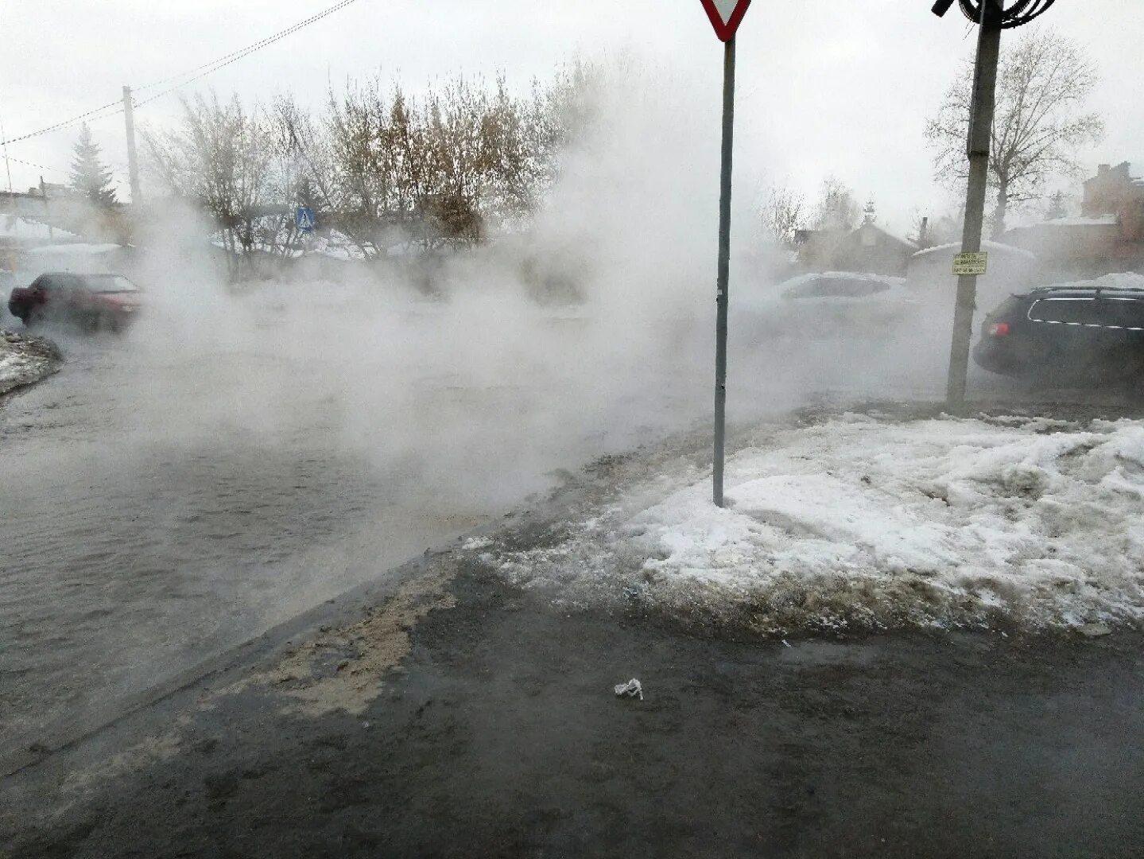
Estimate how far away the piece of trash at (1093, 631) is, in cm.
288.7
